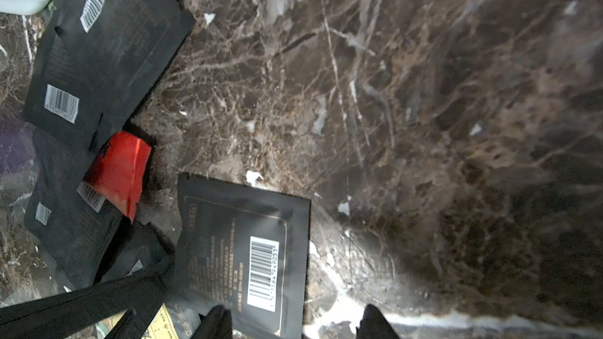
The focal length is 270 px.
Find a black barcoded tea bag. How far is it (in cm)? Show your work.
Location: (241, 254)
Endpoints: (235, 327), (245, 186)
Span in the image = sqrt((245 - 235)^2 + (327 - 186)^2) = 141 px
Physical span: about 8.3 cm
Distance from the camera = focal length * physical span / span in the image = 270 * 8.3 / 141 = 15.9 cm
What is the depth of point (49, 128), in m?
0.187
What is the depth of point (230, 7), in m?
0.134
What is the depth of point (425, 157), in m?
0.101
